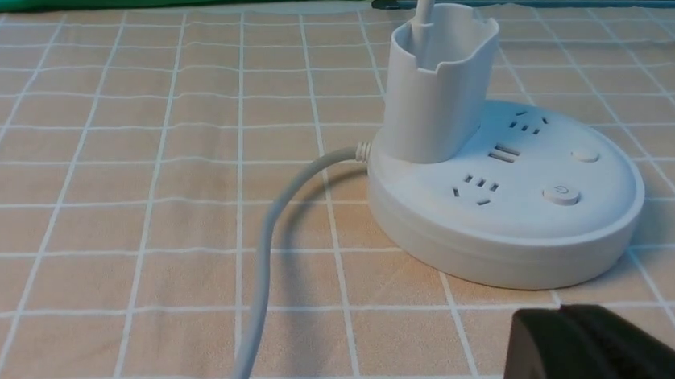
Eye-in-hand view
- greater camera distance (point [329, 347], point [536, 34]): Point [536, 34]
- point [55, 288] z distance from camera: 32.6cm
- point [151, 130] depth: 43.7cm
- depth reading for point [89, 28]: 54.9cm
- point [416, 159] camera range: 36.9cm
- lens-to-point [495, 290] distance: 34.5cm
